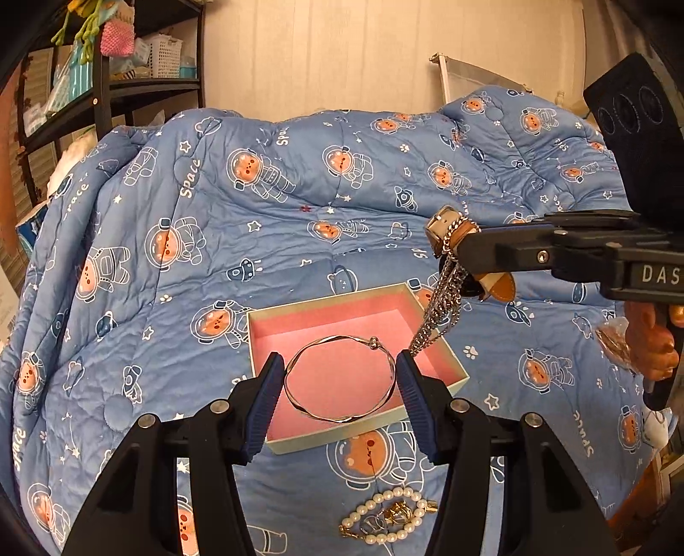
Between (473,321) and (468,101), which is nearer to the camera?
(473,321)

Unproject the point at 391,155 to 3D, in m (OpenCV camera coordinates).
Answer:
(0.109, -0.289, 0.510)

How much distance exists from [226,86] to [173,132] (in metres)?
0.963

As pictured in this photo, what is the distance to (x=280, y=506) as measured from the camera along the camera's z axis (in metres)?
0.163

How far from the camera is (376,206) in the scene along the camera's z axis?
20.46 inches

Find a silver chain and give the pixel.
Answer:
[435, 316]

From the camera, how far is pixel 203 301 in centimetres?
34.1

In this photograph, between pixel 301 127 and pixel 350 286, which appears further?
pixel 301 127

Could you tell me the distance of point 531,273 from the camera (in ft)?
1.222

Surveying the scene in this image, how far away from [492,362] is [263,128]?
579mm

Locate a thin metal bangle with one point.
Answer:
(342, 417)

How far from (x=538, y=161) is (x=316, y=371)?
0.767m

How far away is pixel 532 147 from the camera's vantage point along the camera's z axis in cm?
51.3

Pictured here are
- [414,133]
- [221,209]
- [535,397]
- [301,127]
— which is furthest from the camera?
[414,133]

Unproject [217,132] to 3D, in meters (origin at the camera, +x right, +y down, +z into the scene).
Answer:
(-0.214, -0.269, 0.357)

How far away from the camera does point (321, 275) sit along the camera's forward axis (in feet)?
1.250

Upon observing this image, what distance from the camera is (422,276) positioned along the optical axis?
382mm

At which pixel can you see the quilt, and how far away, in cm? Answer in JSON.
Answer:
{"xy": [299, 205], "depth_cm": 48.2}

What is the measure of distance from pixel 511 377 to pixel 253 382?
1.030 ft

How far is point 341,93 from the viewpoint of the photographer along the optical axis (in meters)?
1.011
